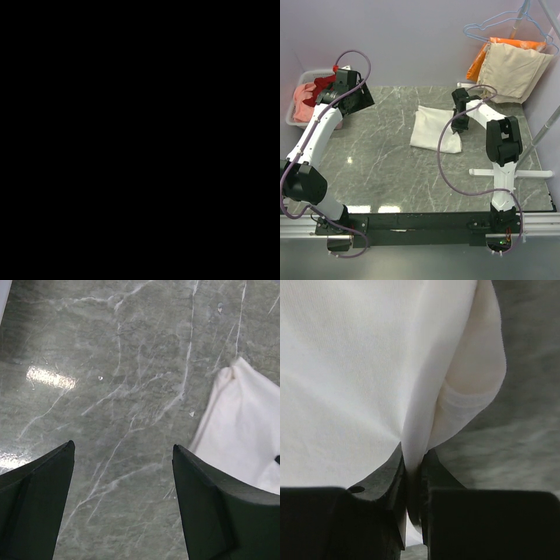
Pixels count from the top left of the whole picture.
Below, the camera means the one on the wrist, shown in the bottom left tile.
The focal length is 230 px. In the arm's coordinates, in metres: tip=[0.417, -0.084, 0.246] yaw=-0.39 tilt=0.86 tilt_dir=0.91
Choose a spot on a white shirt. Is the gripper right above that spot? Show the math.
White shirt: at (255, 438)
Where the gripper would land: (87, 423)
Offset right in the image ≈ 0.337 m
Offset up in the image ≈ -0.034 m
Image right, in the arm's axes = (cos(yaw), sin(yaw)) = (cos(-0.39), sin(-0.39)) = (0.925, -0.380)
Image up, in the arm's axes = (-sin(yaw), cos(yaw)) = (0.380, 0.925)
Move = offset right * image right + offset up * image up = 0.337 * (0.925, -0.380) + (-0.034) * (0.380, 0.925) = (0.299, -0.160) m
Target = tip + move = (0.417, -0.084) + (0.299, -0.160) = (0.716, -0.244) m
Distance to move = sqrt(0.299^2 + (-0.160)^2) = 0.339 m
Lined up (within 0.02 m)? 0.339 >= 0.02, so no
